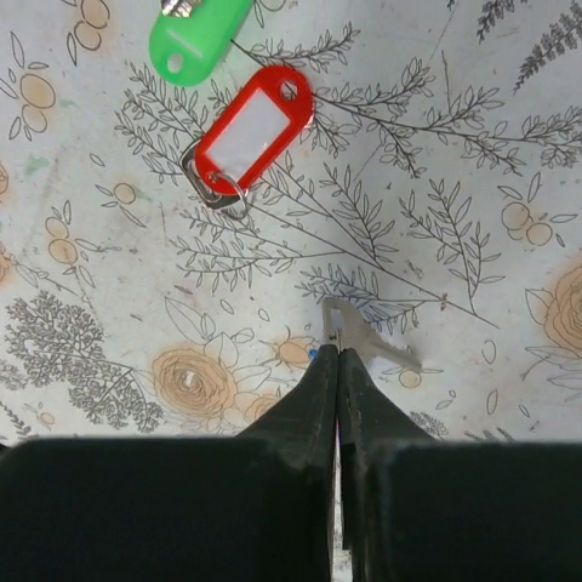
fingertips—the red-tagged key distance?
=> 3.2 inches away.
